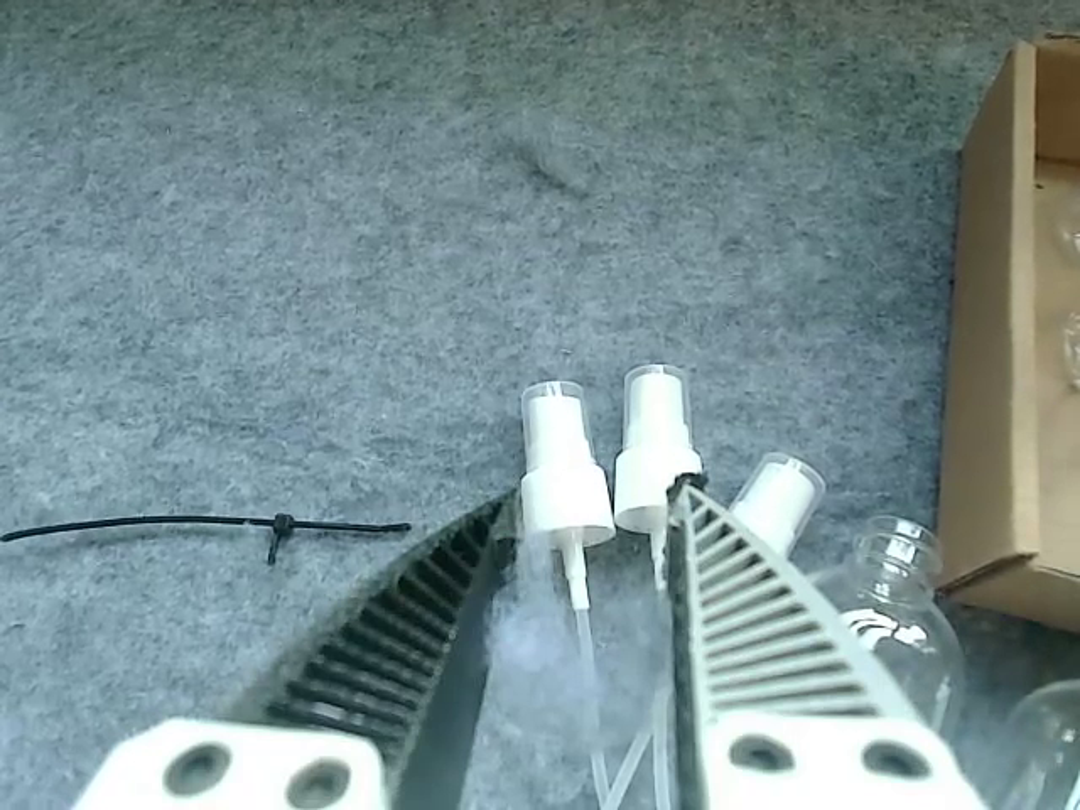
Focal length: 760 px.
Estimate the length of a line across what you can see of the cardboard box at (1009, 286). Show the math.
True size ≈ 15.3 cm
Edges: (1009, 54), (1009, 613)
Size in pixels = 613 − 54 = 559 px
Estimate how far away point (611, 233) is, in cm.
24.0
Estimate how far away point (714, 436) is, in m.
0.210
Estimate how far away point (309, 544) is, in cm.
20.5
